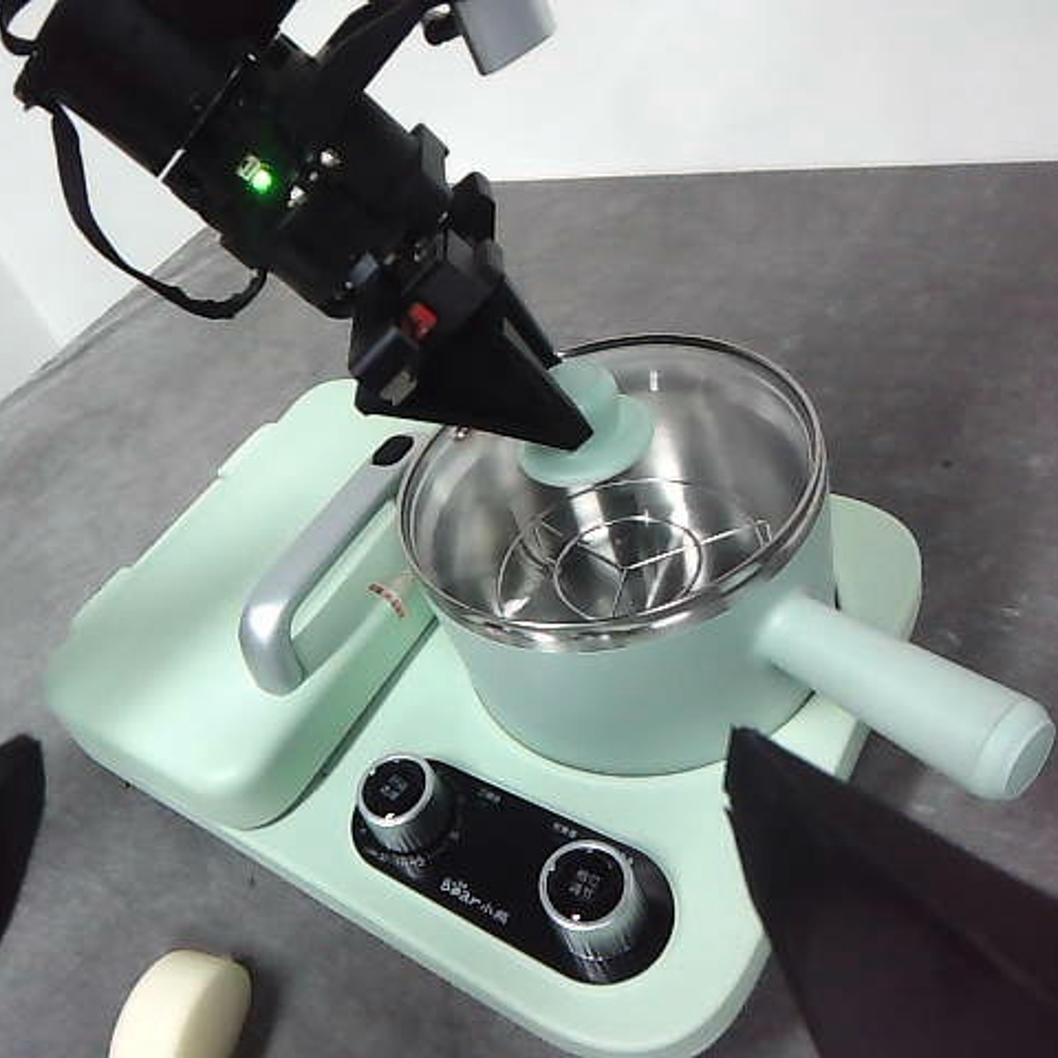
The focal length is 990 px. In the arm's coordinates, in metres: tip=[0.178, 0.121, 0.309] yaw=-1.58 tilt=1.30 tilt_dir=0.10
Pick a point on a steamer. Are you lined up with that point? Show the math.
Steamer: at (631, 642)
Spot straight below the gripper: below the image
Offset right in the image ~ 0.026 m
Offset up in the image ~ 0.153 m
Image right, in the arm's axes = (cos(yaw), sin(yaw)) = (cos(-1.58), sin(-1.58)) = (-0.009, -1.000)
Image up, in the arm's axes = (-sin(yaw), cos(yaw)) = (1.000, -0.009)
Move = offset right * image right + offset up * image up = 0.026 * (-0.009, -1.000) + 0.153 * (1.000, -0.009) = (0.153, -0.027) m
Target = tip + move = (0.178, 0.121) + (0.153, -0.027) = (0.331, 0.094) m
Distance to move = sqrt(0.153**2 + (-0.027)**2) = 0.155 m
Lined up (within 0.02 m)? 0.155 >= 0.02, so no
